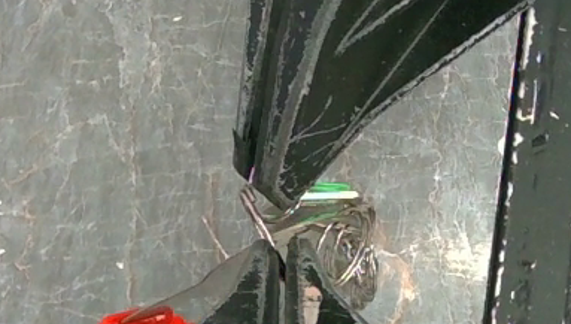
Input: please estimate depth for the spot at pixel (84, 272)
(A) 0.38 metres
(B) 0.21 metres
Output: A
Input: please estimate depth for the spot at pixel (291, 81)
(A) 0.08 metres
(B) 0.13 metres
Output: B
Input: please estimate depth for the spot at pixel (154, 208)
(A) 0.68 metres
(B) 0.39 metres
Output: B
Input: please estimate depth for the spot at pixel (228, 247)
(A) 0.16 metres
(B) 0.38 metres
(C) 0.10 metres
(D) 0.25 metres
Output: B
Input: please estimate depth for the spot at pixel (143, 241)
(A) 0.39 metres
(B) 0.68 metres
Output: A
